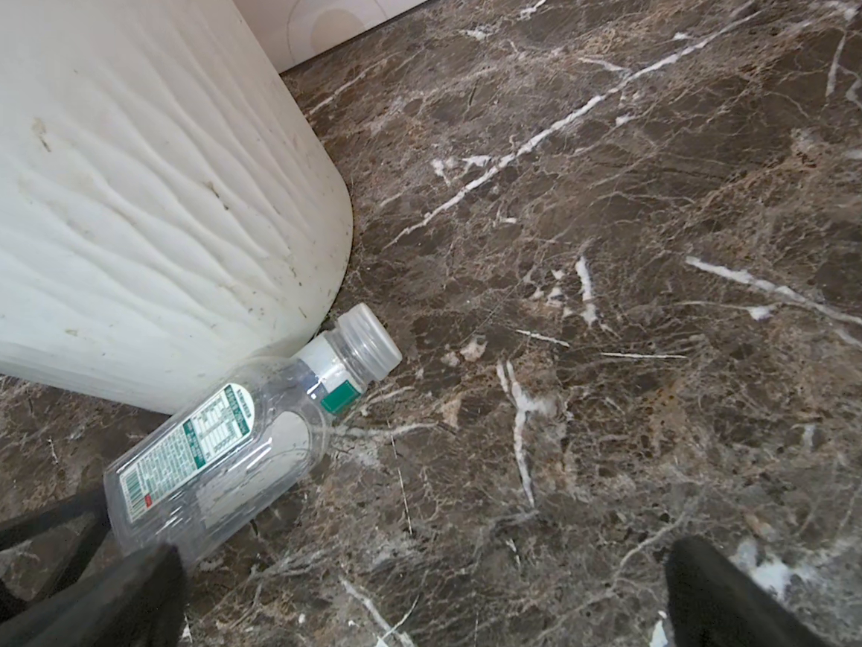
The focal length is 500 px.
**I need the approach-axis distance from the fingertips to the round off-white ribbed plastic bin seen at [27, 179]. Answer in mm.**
Approx. 108 mm.

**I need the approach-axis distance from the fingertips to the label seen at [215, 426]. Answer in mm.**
Approx. 136 mm.

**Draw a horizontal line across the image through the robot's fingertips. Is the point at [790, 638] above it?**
No.

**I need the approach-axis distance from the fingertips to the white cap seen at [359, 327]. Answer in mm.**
Approx. 176 mm.

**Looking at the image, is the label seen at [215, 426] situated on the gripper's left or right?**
Left.

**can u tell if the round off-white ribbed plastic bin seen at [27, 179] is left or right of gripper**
Left.

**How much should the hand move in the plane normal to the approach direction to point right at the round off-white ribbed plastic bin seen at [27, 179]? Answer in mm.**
Left: 135 mm / up: 40 mm.

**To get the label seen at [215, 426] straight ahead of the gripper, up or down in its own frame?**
Down.

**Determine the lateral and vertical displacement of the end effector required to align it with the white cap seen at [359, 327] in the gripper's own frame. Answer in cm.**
Left: 3.4 cm / down: 5.9 cm.

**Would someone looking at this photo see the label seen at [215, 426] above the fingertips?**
Yes.

